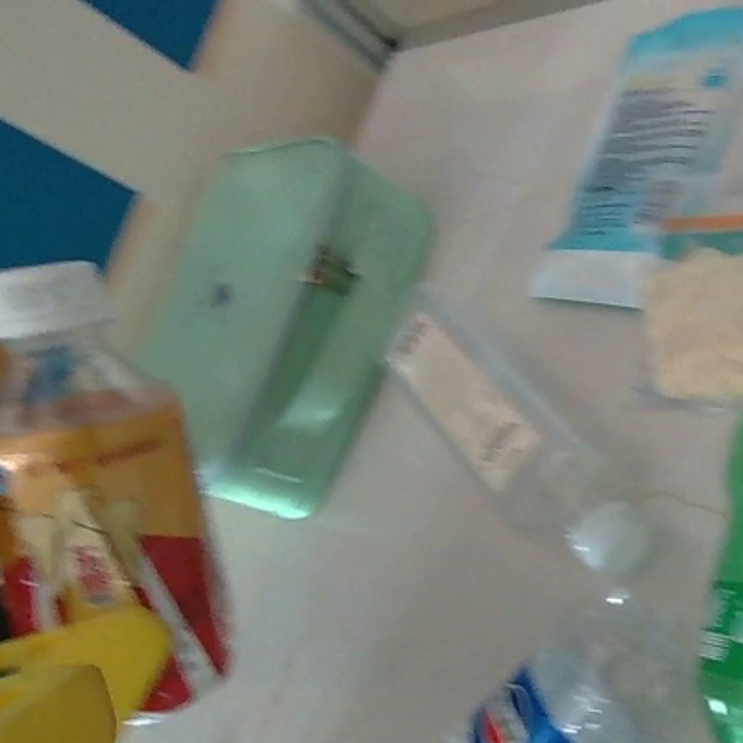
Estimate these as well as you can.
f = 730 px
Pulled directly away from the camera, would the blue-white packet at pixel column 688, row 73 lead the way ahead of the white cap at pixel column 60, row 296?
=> yes
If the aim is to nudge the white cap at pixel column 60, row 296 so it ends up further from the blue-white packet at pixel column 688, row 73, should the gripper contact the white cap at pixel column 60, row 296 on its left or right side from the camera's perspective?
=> right
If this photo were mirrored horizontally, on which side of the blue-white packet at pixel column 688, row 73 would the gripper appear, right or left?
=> right
